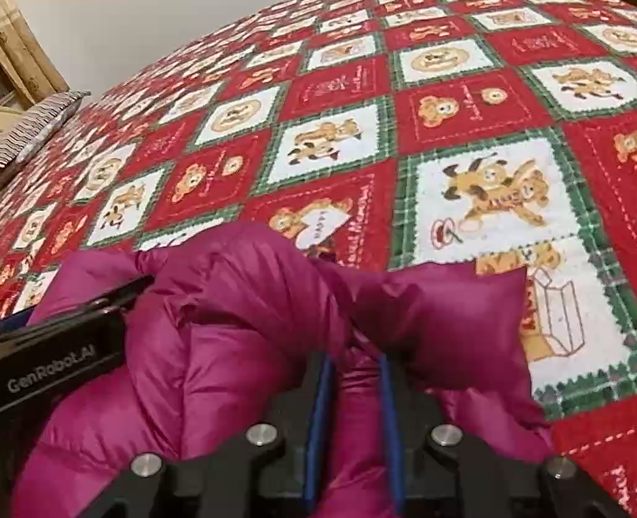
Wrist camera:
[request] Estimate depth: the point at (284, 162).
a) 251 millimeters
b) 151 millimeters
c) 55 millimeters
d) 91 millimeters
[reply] a
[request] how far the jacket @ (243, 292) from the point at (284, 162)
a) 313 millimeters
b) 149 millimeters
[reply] b
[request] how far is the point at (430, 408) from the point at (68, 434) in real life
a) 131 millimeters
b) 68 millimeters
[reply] a
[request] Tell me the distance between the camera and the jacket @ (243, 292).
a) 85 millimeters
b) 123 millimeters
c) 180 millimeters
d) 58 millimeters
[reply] b
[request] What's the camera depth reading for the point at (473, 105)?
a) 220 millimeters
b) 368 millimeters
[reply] a
